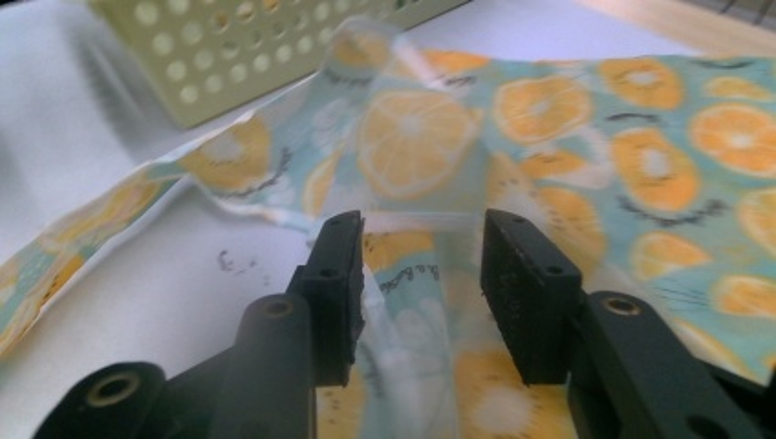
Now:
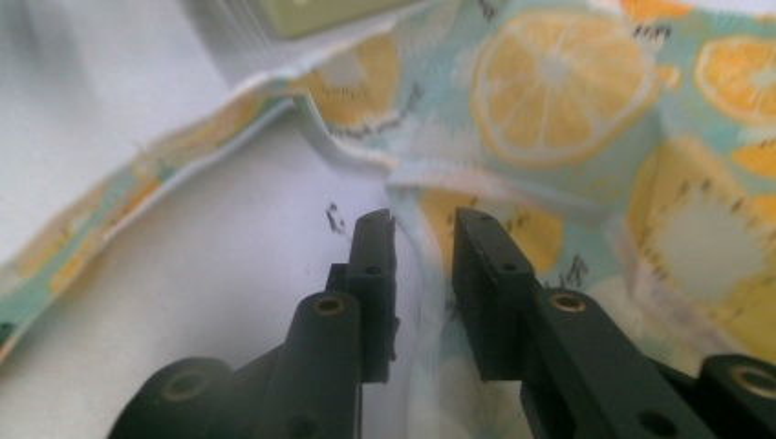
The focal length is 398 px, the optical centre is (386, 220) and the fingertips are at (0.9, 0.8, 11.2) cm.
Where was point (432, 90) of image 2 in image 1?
[298, 151]
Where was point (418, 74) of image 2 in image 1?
[286, 141]
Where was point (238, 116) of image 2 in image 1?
[141, 197]
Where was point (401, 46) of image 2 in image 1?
[269, 123]
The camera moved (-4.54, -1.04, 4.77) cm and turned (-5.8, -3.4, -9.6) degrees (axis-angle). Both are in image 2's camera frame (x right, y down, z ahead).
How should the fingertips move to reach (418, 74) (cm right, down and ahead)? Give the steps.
Same point in image 1: (286, 141)
Lens distortion: small
With the camera's turn undone = (286, 141) rotated by (5.8, 3.4, 9.6) degrees = (326, 86)
Parallax in x = 326 − 418 = -92 px
Pixels from centre = 326 − 386 = -60 px
Depth = (focal length × move right − pixels from centre × move ahead) / parallax = (398 × (-4.54) − (-60) × 4.77) / (-92) = (-1806.92 − (-286.2)) / (-92) = -1520.72 / (-92) = 16.5 cm
Right of the camera = (x − centre x) × depth / focal length = (418 − 386) × 16.5 / 398 = 1.3 cm
Down from the camera = (y − centre y) × depth / focal length = (74 − 220) × 16.5 / 398 = -6.1 cm
From the fingertips = (right, down, depth) − fingertips = (1.3, -6.1, 16.5) − (0.9, 0.8, 11.2) = (0.4, -6.9, 5.3) cm
Between the fingers? no
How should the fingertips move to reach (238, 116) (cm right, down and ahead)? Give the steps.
Same point in image 1: (141, 197)
Lens distortion: small
With the camera's turn undone = (141, 197) rotated by (5.8, 3.4, 9.6) degrees = (179, 120)
Parallax in x = 179 − 238 = -59 px
Pixels from centre = 179 − 386 = -207 px
Depth = (focal length × move right − pixels from centre × move ahead) / parallax = (398 × (-4.54) − (-207) × 4.77) / (-59) = (-1806.92 − (-987.39)) / (-59) = -819.53 / (-59) = 13.9 cm
Right of the camera = (x − centre x) × depth / focal length = (238 − 386) × 13.9 / 398 = -5.2 cm
Down from the camera = (y − centre y) × depth / focal length = (116 − 220) × 13.9 / 398 = -3.6 cm
From the fingertips = (right, down, depth) − fingertips = (-5.2, -3.6, 13.9) − (0.9, 0.8, 11.2) = (-6.1, -4.4, 2.7) cm
Between the fingers? no
